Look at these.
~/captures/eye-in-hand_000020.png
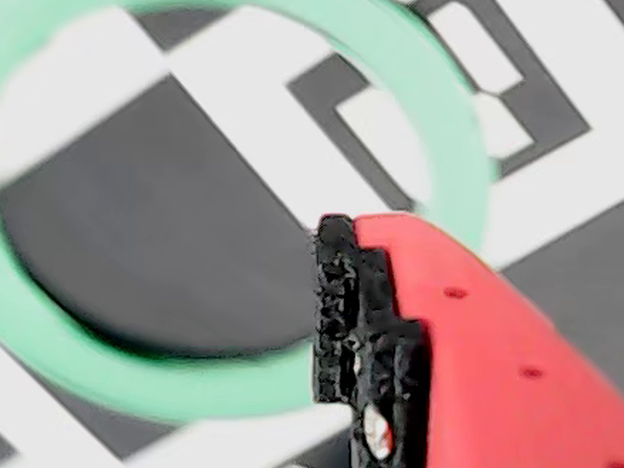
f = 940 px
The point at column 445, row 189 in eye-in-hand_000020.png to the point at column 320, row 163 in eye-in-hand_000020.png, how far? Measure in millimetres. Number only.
32

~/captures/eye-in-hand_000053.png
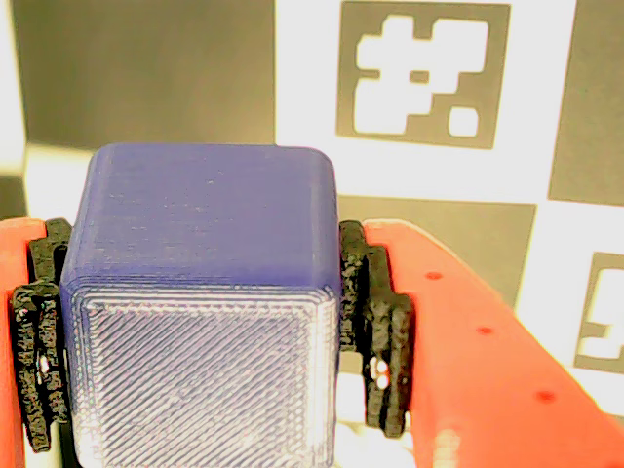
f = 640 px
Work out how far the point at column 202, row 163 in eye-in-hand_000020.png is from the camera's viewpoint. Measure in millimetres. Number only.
233

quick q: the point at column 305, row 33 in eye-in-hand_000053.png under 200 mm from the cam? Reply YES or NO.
NO

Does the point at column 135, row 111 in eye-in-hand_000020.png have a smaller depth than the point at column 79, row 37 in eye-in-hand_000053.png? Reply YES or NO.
YES

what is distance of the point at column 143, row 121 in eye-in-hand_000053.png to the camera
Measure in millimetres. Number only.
291

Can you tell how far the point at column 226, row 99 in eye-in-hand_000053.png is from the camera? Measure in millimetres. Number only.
282

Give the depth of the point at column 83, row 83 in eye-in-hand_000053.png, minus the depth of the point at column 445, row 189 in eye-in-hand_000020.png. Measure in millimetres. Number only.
53

